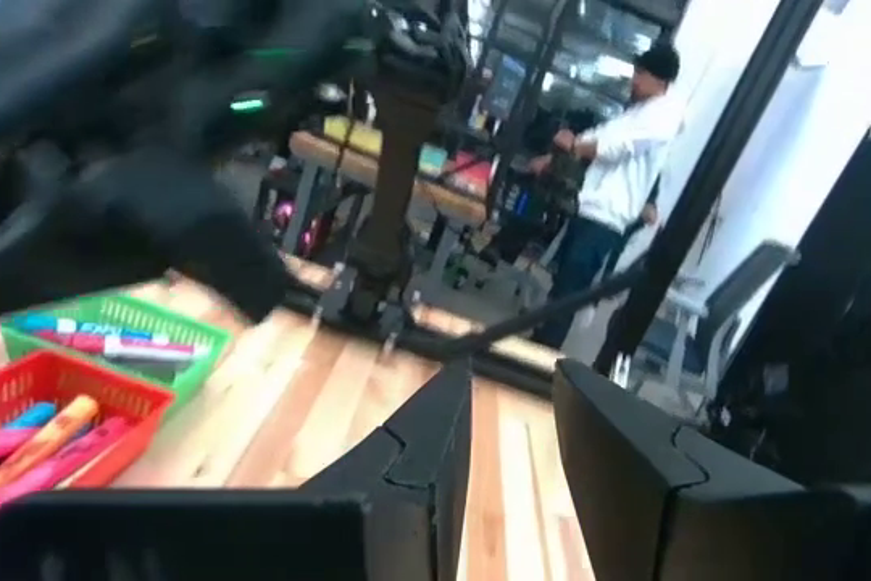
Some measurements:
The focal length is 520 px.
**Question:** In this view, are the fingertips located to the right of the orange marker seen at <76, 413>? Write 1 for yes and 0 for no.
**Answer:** 1

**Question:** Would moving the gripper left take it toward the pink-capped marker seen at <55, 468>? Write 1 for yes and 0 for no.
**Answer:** 1

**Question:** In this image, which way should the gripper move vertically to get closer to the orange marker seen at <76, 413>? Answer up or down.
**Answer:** Down

